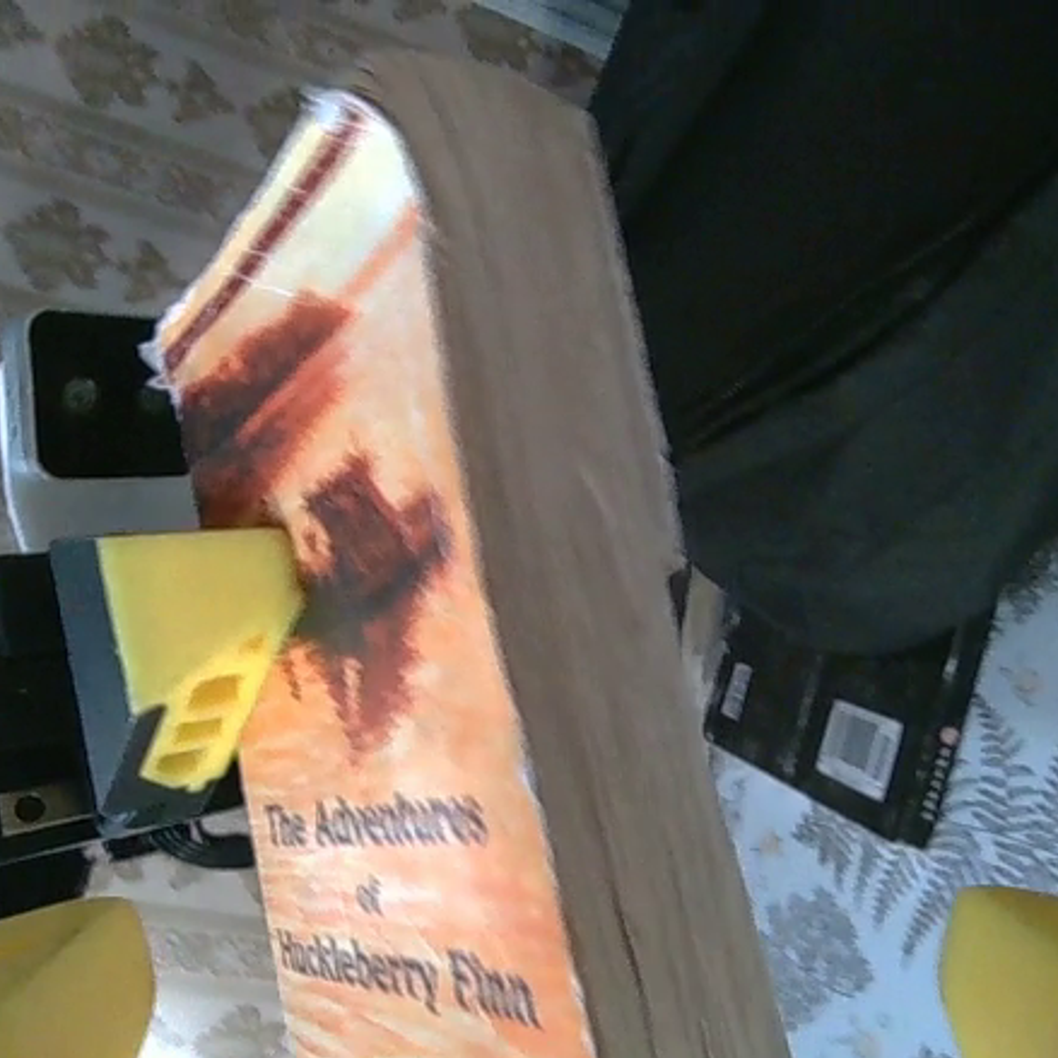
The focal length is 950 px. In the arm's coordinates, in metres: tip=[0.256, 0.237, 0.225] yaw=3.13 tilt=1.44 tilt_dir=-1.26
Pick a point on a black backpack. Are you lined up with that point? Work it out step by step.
Black backpack: pixel (943, 239)
Where the gripper would land if lowered straight down: right of the image
Error right in the image ≈ 0.020 m, ignoring height (the point only appears left of the landing spot because of the viewpoint)
Error up in the image ≈ 0.206 m
Image right, in the arm's axes = (cos(yaw), sin(yaw)) = (cos(3.13), sin(3.13)) = (-1.000, 0.012)
Image up, in the arm's axes = (-sin(yaw), cos(yaw)) = (-0.012, -1.000)
Move = error right · image right + error up · image up = 0.020 · (-1.000, 0.012) + 0.206 · (-0.012, -1.000) = (-0.022, -0.206) m
Goal = tip + move = (0.256, 0.237) + (-0.022, -0.206) = (0.234, 0.031) m
Distance to move = √((-0.022)² + (-0.206)²) = 0.207 m
Lined up (within 0.02 m)? 0.207 ≥ 0.02, so no
